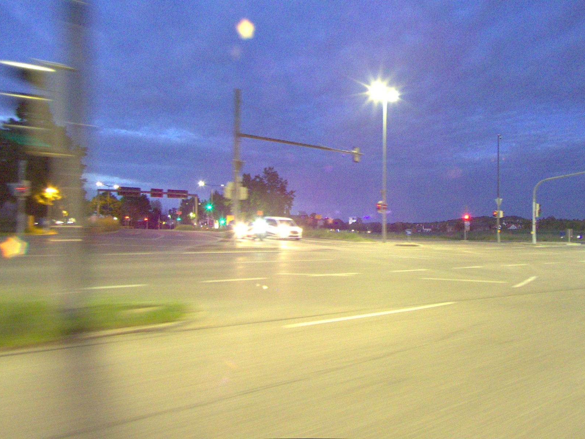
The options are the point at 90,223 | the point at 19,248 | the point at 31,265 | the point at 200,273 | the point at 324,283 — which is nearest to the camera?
the point at 90,223

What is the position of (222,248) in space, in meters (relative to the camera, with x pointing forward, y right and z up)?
(16.98, -3.24, -1.32)

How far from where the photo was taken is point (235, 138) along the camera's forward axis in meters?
19.1

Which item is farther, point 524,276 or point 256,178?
point 256,178

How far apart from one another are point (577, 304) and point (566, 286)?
262 centimetres

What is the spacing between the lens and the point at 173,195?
241 feet

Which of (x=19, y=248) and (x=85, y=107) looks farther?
(x=19, y=248)

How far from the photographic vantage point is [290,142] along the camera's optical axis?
816 inches

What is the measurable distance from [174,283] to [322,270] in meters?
4.49

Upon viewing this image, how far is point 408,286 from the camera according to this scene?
8.40 meters

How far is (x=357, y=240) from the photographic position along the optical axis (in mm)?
28822

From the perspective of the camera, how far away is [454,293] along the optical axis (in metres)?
7.59

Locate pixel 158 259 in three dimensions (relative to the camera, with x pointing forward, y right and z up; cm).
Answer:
(1295, -470, -135)

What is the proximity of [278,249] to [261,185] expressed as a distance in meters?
45.7

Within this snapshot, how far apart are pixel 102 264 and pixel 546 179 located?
33851 mm

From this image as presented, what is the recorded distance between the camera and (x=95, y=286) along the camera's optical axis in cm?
768

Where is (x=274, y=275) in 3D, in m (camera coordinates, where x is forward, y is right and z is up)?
(9.78, -0.48, -1.45)

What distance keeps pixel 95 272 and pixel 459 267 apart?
37.3 feet

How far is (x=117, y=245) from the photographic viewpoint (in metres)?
18.0

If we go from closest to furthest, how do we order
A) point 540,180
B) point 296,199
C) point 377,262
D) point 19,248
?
point 377,262 → point 19,248 → point 540,180 → point 296,199

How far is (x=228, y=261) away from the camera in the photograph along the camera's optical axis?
12786 mm

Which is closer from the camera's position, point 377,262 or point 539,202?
point 377,262

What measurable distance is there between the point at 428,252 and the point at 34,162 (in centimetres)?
3631
